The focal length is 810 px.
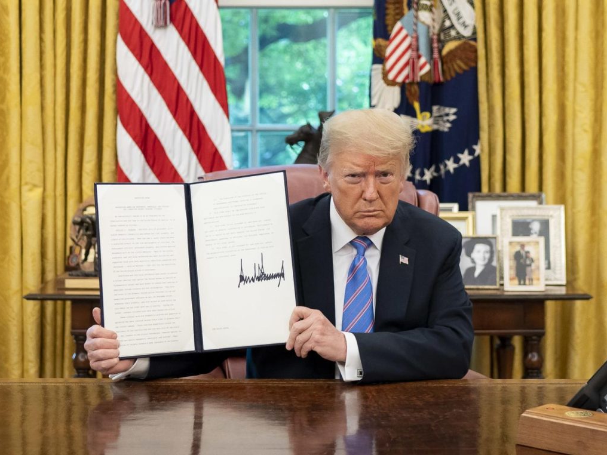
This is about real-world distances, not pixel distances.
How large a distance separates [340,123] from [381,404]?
753mm

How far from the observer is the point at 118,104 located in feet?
11.8

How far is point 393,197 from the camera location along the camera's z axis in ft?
6.76

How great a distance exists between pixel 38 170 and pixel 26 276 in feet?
1.57

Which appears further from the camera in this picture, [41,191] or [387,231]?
[41,191]

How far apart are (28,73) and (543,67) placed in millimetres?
2279

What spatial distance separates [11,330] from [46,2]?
148 centimetres

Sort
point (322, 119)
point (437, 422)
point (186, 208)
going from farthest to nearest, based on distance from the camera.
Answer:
point (322, 119) → point (186, 208) → point (437, 422)

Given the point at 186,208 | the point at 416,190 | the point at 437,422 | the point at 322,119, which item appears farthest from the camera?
the point at 322,119

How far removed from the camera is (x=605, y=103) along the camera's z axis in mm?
3612

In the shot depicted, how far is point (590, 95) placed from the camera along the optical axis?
3.62 metres

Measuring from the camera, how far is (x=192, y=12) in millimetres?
3646

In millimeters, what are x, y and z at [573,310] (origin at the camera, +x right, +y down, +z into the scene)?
(1223, 377, 3684)

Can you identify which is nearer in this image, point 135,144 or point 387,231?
point 387,231

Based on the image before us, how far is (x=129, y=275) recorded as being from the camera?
1800mm

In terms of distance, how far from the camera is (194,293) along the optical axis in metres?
1.87

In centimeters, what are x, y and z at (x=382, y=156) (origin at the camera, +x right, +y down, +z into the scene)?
(20, -18, 202)

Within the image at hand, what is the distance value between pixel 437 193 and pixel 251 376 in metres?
1.82

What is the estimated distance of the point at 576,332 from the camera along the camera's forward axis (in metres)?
3.68

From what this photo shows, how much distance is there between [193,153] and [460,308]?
75.5 inches

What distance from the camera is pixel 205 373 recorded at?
2034mm

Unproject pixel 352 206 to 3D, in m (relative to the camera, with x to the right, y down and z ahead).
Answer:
(0.12, -0.05, 2.06)

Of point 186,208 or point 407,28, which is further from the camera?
point 407,28
